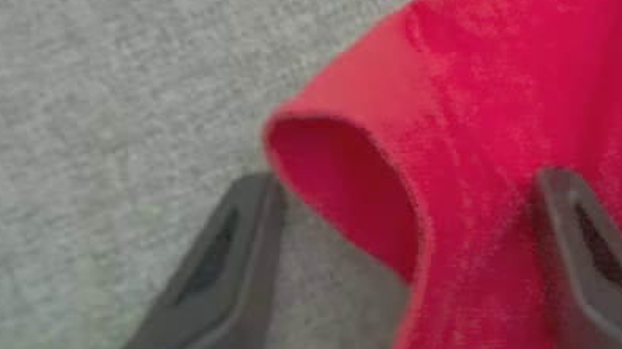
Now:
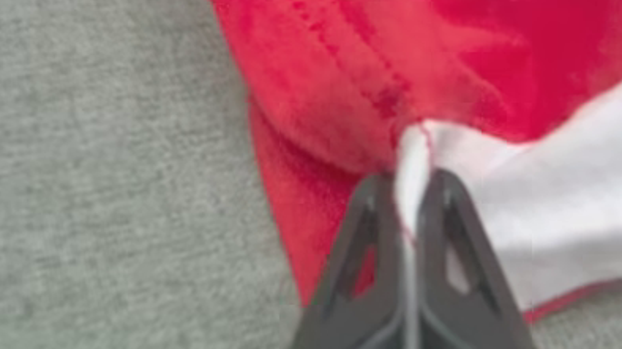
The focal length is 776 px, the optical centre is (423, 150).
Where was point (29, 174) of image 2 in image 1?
out of view
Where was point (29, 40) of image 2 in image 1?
out of view
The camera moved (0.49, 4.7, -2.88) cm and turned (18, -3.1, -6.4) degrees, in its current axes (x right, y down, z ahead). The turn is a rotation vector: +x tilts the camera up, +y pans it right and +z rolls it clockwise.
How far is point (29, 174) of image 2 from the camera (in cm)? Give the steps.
Same point in image 1: out of view, so can't triangulate
Depth by eye ≈ 11.4 cm
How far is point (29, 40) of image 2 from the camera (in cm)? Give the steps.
Same point in image 1: out of view, so can't triangulate
Depth by eye ≈ 12.6 cm
